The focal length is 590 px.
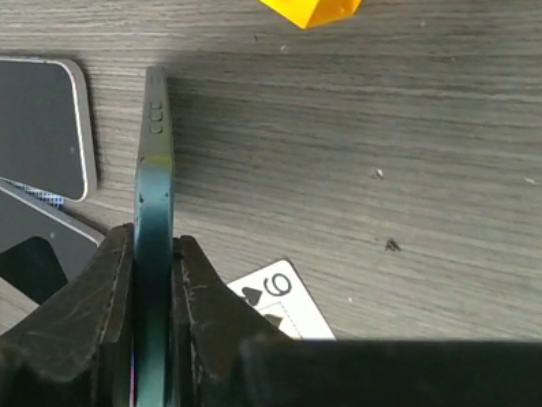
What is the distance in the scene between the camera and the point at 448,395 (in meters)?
0.04

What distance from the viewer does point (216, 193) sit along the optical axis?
9.81 inches

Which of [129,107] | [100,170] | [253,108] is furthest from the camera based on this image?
[100,170]

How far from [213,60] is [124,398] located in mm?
153

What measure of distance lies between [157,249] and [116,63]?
6.56 inches

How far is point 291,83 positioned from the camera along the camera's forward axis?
21.3 centimetres

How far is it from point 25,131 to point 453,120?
0.700 feet

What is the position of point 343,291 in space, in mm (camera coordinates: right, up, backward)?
(26, -33, -232)

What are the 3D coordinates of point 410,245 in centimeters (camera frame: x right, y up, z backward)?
(4.5, -1.4, -21.1)

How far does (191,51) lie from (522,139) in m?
0.12

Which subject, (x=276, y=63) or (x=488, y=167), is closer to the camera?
(x=488, y=167)

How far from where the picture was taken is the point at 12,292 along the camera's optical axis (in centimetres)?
38.1

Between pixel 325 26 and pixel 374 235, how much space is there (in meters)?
0.07

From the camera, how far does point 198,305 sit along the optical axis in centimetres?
9.5

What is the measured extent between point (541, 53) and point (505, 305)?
0.255ft

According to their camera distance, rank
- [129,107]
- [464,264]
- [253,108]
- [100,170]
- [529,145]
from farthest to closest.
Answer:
[100,170], [129,107], [253,108], [464,264], [529,145]

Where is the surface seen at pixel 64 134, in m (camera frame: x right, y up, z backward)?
(-0.101, 0.034, -0.276)

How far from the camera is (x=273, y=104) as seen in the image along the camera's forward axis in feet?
0.72

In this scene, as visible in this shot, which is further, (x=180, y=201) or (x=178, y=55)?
(x=180, y=201)

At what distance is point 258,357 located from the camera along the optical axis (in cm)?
3.6

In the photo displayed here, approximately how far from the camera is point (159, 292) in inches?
4.40

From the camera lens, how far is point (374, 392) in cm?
3.5

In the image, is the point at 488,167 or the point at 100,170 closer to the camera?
the point at 488,167
